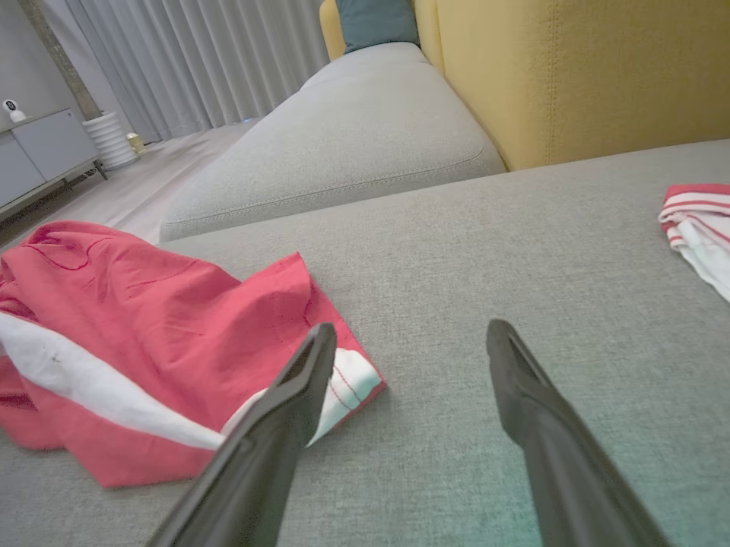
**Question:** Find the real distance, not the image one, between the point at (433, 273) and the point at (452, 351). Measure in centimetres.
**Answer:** roughly 6.5cm

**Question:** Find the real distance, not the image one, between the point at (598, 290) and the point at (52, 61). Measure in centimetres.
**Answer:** roughly 404.1cm

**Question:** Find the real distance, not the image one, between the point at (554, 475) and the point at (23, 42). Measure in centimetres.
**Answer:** roughly 400.0cm

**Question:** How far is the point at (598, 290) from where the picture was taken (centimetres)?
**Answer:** Around 17.7cm.

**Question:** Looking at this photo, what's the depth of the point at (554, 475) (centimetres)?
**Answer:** The camera is 6.1cm from the point at (554, 475).

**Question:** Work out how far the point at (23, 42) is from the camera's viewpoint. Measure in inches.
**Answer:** Around 111.0in.

